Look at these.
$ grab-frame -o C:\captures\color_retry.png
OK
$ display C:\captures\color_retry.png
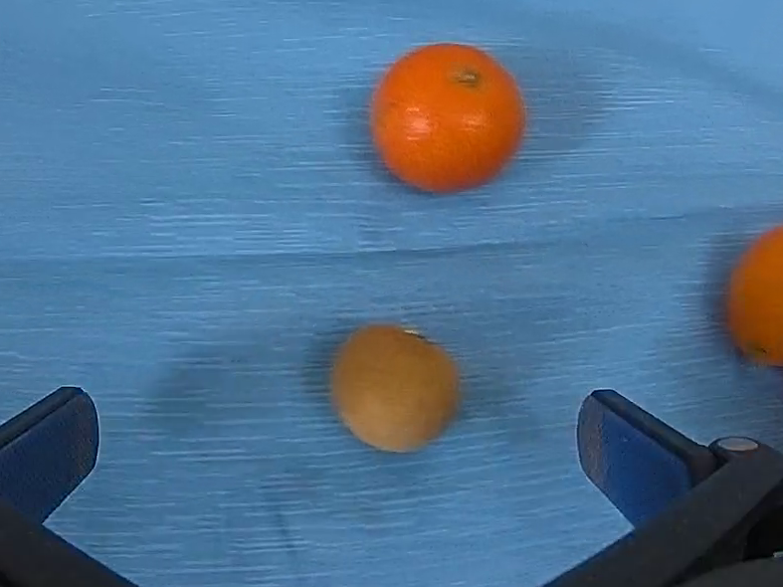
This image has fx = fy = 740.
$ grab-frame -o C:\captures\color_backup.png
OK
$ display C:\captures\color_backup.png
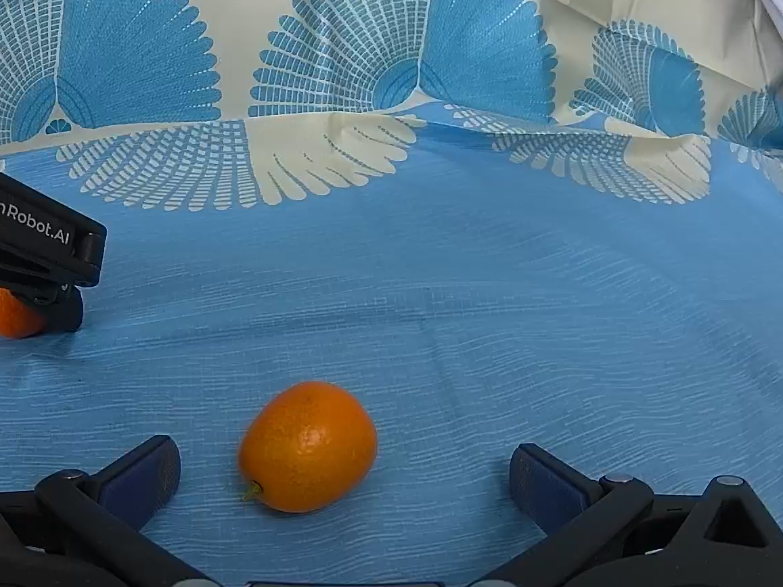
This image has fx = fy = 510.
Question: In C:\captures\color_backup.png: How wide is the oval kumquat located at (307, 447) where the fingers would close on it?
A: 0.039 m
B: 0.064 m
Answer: A: 0.039 m

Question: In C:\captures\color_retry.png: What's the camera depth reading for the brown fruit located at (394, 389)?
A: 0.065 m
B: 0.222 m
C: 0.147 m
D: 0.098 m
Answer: C: 0.147 m

